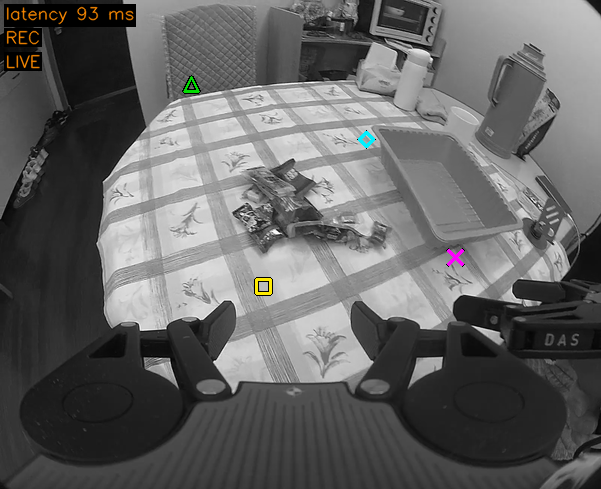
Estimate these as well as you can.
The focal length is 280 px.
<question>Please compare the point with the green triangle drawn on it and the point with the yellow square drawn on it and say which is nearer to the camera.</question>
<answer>The point with the yellow square drawn on it.</answer>
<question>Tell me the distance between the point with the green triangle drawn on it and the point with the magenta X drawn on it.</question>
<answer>Approximately 125.9 centimeters.</answer>
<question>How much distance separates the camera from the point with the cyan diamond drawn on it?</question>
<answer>Approximately 57.2 centimeters.</answer>
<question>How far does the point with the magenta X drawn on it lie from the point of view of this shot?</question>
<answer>Approximately 39.7 centimeters.</answer>
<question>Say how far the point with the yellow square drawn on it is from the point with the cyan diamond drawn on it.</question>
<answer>Approximately 40.7 centimeters.</answer>
